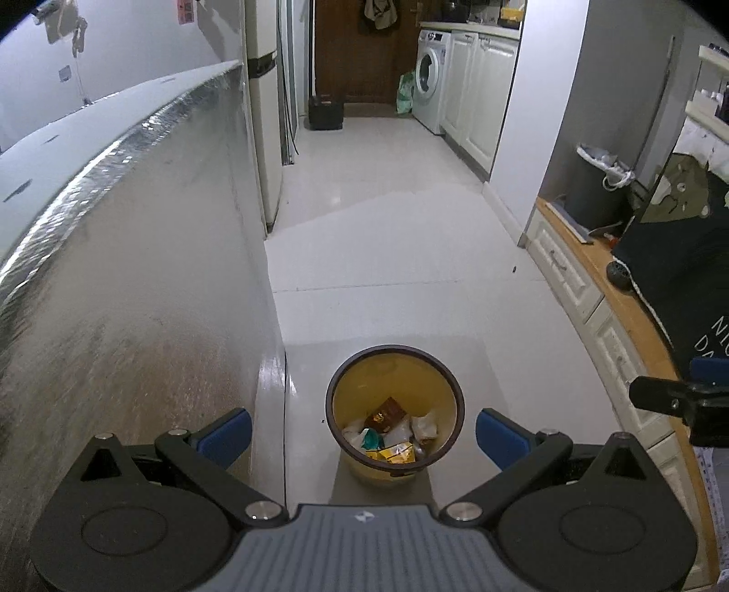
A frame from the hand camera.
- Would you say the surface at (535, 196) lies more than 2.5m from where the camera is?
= No
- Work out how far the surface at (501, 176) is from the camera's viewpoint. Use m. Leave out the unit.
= 1.40
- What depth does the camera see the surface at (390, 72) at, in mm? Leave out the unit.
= 2354
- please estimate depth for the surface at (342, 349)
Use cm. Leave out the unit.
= 96
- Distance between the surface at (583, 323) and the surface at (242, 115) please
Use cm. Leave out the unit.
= 115
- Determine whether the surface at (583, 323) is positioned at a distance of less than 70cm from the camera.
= No
